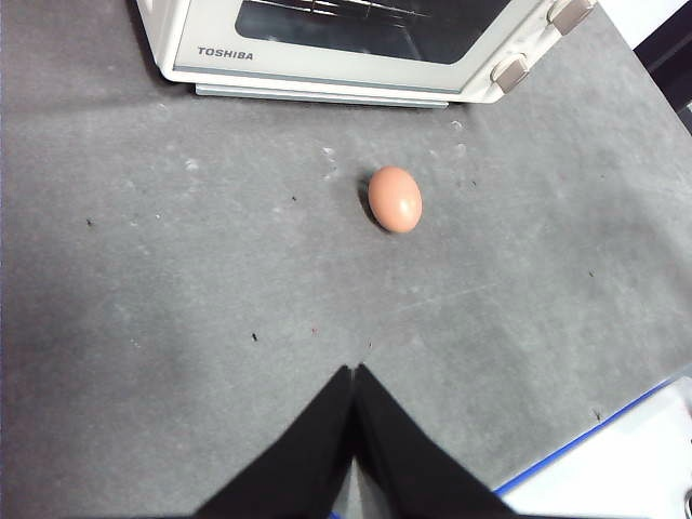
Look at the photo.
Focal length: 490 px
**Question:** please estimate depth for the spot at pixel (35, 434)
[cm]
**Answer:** The estimated depth of the spot at pixel (35, 434) from the camera is 24.6 cm.

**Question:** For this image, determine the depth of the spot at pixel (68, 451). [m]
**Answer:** The spot at pixel (68, 451) appears at a camera distance of 0.249 m.

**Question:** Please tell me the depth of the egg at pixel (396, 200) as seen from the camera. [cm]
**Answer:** The distance from the camera to the egg at pixel (396, 200) is 40.1 cm.

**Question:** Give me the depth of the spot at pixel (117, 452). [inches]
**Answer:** The distance from the camera to the spot at pixel (117, 452) is 10.2 in.

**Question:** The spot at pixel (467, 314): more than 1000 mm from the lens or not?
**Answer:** no

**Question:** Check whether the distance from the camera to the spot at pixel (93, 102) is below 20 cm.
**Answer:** no

